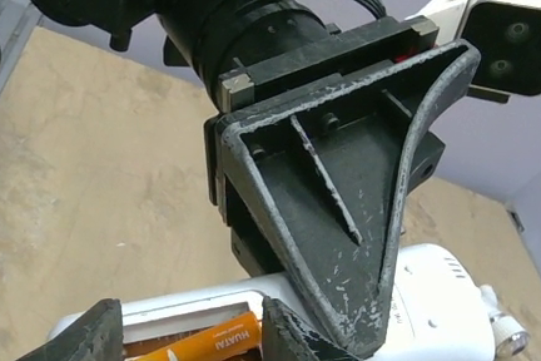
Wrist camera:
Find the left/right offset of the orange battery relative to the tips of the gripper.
Right by 1.1cm.
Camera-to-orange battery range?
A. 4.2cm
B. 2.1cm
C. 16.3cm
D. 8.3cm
C. 16.3cm
